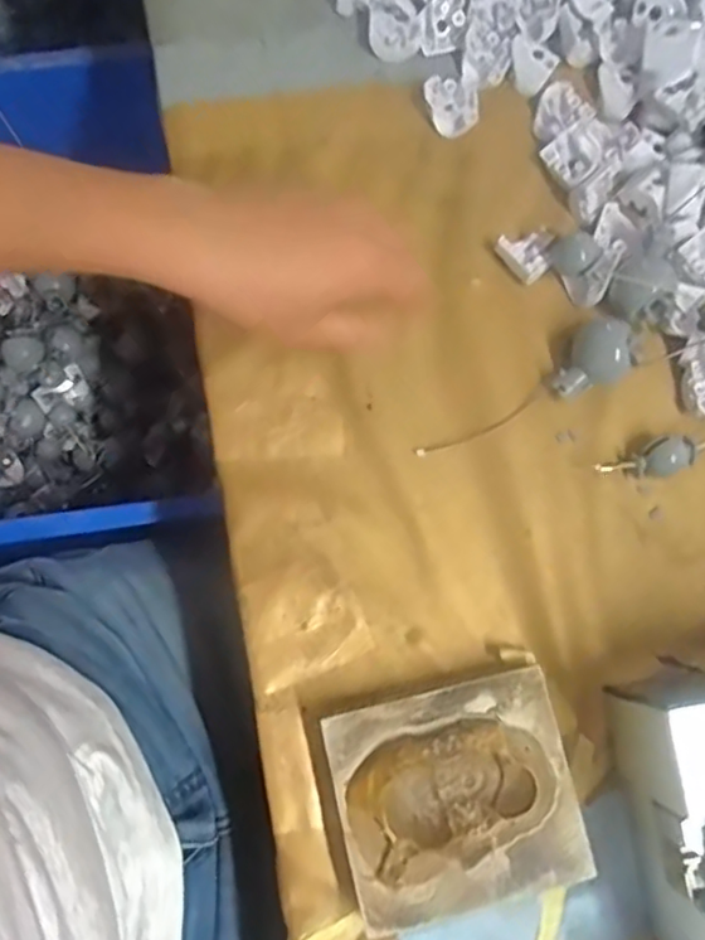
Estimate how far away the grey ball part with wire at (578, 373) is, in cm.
40.1
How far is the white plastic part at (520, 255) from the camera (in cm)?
42.7
